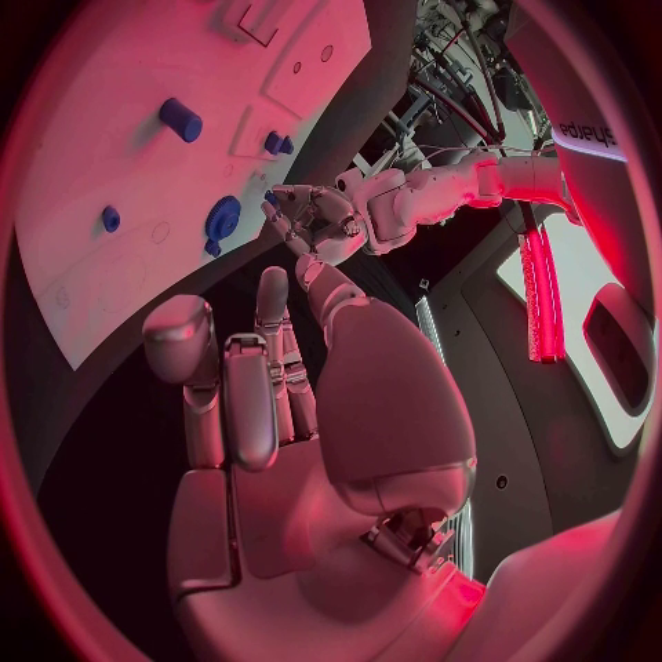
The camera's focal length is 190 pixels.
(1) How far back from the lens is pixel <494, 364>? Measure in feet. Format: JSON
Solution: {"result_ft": 4.2}
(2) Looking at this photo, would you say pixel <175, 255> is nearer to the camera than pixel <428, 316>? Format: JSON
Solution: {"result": true}
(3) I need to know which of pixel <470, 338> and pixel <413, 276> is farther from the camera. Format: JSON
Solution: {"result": "pixel <413, 276>"}
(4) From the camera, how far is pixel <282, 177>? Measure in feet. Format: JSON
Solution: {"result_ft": 1.0}
